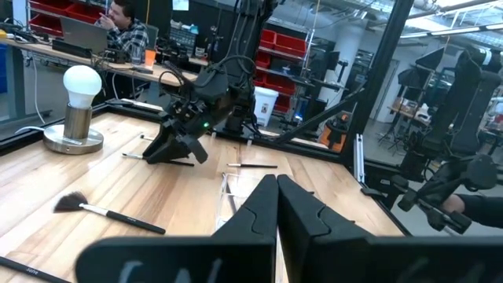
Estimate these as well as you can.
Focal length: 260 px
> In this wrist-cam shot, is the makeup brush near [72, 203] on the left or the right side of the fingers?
Left
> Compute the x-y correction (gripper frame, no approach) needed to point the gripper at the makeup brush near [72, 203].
Left by 25.9 centimetres, down by 14.0 centimetres
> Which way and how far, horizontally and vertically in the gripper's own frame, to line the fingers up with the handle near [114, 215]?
Left by 19.8 centimetres, down by 15.2 centimetres
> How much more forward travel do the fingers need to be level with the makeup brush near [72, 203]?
20.1 centimetres
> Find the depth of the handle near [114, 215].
34.1 centimetres
